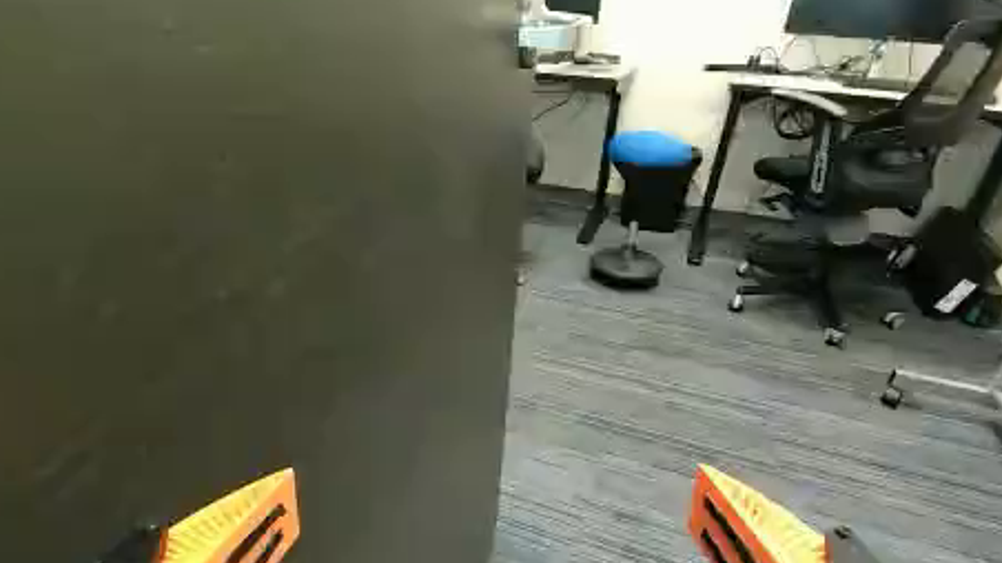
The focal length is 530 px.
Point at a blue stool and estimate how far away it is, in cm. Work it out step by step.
Pixel: (655, 162)
Opposite edges: (633, 287), (657, 132)
Apparent span = sqrt((657 - 633)**2 + (287 - 132)**2) = 157 px
True span ~ 61.2 cm
Depth = focal length * true span / apparent span = 530 * 61.2 / 157 = 206.6 cm
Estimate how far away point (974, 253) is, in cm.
219.3
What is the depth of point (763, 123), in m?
2.588
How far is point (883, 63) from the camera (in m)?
2.256
